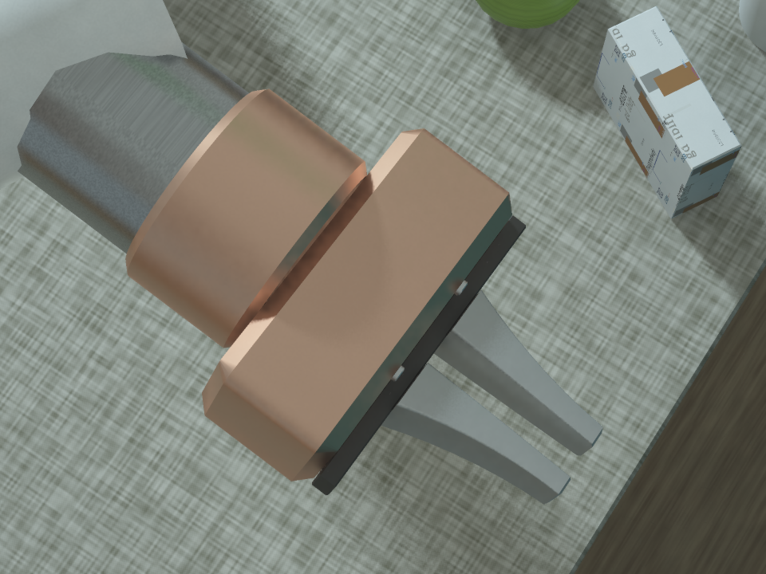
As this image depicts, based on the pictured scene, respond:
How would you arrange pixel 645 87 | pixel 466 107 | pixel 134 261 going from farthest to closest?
pixel 466 107, pixel 645 87, pixel 134 261

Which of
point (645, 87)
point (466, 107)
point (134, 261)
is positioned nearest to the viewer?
point (134, 261)

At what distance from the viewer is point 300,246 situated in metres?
0.532

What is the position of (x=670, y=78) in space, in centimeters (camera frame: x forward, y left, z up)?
(91.4, -13.9, 10.1)

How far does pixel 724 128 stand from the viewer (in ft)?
2.972

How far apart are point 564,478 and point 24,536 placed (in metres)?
0.436

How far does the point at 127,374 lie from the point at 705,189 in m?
0.304

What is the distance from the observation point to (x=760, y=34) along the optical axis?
0.981 meters

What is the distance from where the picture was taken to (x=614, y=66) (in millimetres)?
939

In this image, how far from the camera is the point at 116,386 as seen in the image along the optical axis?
944 millimetres

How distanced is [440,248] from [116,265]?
43.5 centimetres

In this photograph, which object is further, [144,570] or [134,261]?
[144,570]

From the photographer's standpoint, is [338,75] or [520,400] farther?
[338,75]

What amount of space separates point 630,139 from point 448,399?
44.6 cm

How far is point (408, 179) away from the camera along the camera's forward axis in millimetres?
560

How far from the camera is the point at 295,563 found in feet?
3.009

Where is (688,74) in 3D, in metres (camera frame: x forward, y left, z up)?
(0.914, -0.148, 0.103)

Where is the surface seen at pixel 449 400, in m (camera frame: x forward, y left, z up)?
(0.551, -0.019, -0.033)

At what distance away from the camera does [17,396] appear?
3.091 ft

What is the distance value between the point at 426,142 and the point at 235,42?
1.479ft

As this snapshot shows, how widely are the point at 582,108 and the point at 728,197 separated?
3.48 inches

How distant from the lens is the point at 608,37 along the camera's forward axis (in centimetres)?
92.7
